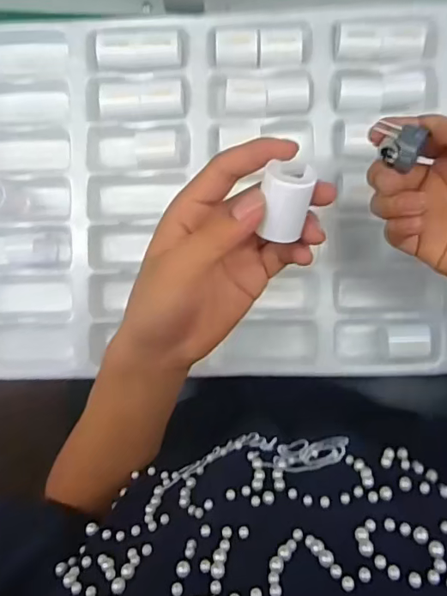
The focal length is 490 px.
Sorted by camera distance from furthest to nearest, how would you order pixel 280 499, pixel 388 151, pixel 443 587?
pixel 280 499 > pixel 388 151 > pixel 443 587

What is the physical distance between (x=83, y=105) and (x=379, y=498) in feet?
1.286

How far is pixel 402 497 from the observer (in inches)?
12.48

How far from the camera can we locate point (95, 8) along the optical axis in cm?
45.0

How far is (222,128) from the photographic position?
0.426 m

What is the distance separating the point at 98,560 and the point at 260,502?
0.106m

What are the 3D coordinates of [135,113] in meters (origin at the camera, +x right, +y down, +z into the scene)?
(-0.077, -0.162, 0.426)

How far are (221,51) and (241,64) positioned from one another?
0.020 metres

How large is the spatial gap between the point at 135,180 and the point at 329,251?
0.600 feet

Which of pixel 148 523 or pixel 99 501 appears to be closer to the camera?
pixel 148 523

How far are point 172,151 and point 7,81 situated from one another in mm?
165

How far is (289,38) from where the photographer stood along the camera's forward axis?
416mm

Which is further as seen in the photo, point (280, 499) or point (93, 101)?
point (93, 101)

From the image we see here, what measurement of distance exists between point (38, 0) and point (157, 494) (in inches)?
17.40

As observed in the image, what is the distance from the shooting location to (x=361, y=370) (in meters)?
0.436

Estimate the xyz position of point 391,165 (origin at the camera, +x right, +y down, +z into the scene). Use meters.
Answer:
(0.100, -0.080, 0.292)

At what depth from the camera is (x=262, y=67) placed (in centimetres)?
43.0

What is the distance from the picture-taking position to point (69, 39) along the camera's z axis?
43.4cm

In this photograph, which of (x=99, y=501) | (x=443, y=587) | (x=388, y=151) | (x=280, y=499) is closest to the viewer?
(x=443, y=587)

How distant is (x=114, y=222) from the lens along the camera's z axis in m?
0.439

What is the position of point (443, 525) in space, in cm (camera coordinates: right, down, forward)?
(12.6, 12.9, 28.7)

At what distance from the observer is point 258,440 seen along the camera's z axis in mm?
400

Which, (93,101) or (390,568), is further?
(93,101)
